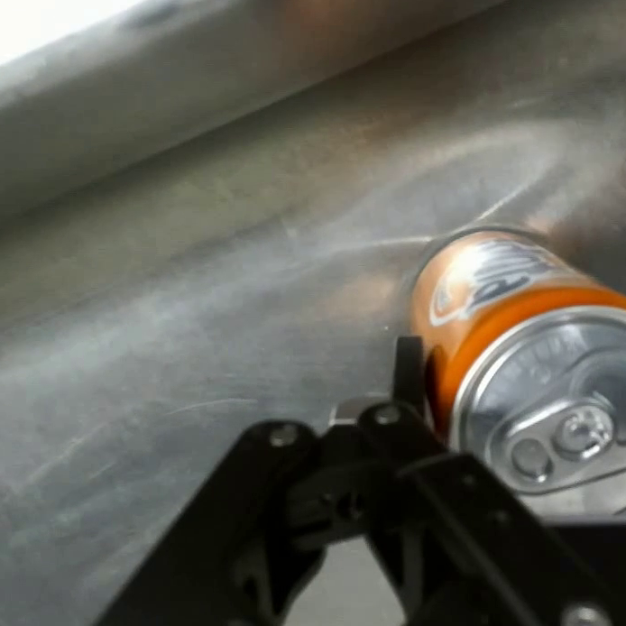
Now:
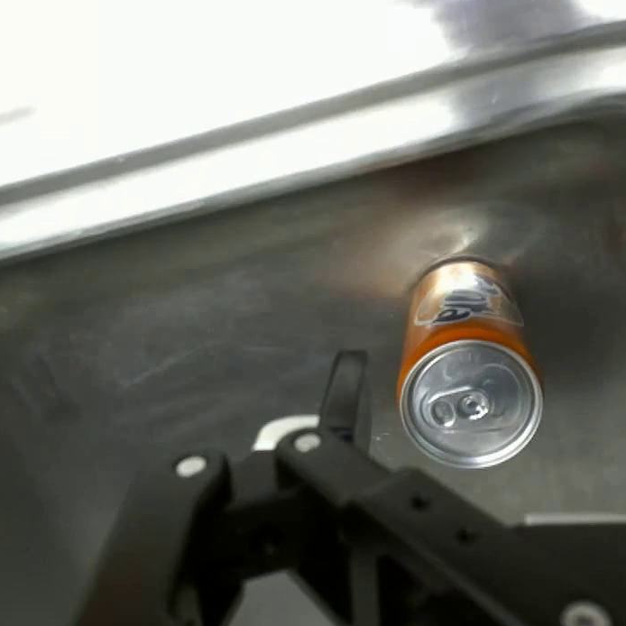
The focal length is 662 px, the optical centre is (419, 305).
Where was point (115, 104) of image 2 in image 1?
out of view
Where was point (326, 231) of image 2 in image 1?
[271, 214]
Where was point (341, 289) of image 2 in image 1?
[308, 299]
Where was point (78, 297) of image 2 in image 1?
out of view
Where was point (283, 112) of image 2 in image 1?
out of view
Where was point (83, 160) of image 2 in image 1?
out of view
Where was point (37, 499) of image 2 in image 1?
out of view
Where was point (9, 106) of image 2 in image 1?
out of view
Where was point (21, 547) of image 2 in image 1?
out of view
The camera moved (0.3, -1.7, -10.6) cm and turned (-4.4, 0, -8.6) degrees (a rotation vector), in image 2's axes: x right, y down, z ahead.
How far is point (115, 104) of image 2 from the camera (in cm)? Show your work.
Same point in image 1: out of view, so can't triangulate
Estimated depth: about 18.6 cm
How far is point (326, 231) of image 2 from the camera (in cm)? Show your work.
Same point in image 1: (271, 214)
Lens distortion: small
Without the rotation = (271, 214) rotated by (4.4, 0, 8.6) degrees = (288, 140)
Parallax in y = 140 - 231 = -91 px
Pixels from centre = 140 - 305 = -165 px
Depth = (focal length * move down - pixels from centre * move ahead) / parallax = (662 * (-1.7) - (-165) * (-10.6)) / (-91) = (-1125.4 - 1749) / (-91) = -2874.4 / (-91) = 31.6 cm
